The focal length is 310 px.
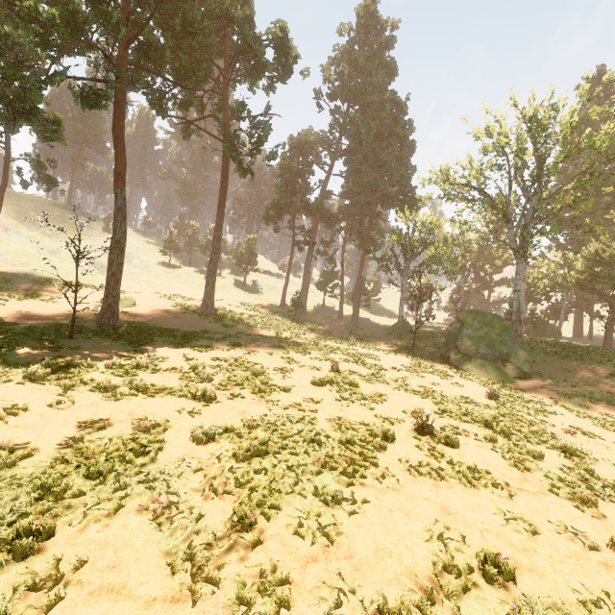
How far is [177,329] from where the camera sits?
2214cm

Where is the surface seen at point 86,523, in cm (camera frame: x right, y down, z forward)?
(-351, 342, 488)

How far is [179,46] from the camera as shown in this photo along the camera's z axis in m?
22.3

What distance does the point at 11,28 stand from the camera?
43.8 feet

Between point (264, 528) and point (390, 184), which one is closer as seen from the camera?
point (264, 528)

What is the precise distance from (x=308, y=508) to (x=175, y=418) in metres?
4.72

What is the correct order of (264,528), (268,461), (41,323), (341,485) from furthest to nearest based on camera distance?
(41,323) > (268,461) > (341,485) > (264,528)

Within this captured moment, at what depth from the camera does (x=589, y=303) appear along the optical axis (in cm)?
4528

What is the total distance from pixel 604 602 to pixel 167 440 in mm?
8662

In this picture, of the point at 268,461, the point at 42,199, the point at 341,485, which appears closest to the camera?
the point at 341,485

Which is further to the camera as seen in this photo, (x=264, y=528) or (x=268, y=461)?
(x=268, y=461)

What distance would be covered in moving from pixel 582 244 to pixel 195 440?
5831 cm

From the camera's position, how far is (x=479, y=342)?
80.4 feet

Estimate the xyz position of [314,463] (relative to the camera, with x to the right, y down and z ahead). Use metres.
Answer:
(0.17, 3.77, 7.43)

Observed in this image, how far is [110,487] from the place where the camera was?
5609 millimetres

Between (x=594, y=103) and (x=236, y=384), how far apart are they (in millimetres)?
65201

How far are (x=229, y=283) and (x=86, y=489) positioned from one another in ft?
149

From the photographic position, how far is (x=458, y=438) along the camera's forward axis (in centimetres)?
1027

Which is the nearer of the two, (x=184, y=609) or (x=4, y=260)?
(x=184, y=609)

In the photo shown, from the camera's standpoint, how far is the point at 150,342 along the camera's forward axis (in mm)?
16375

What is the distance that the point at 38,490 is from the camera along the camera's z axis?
524 cm

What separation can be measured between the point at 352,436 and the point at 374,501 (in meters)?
2.47

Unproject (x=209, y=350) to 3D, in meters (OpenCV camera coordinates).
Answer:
(-5.35, 2.32, 16.70)
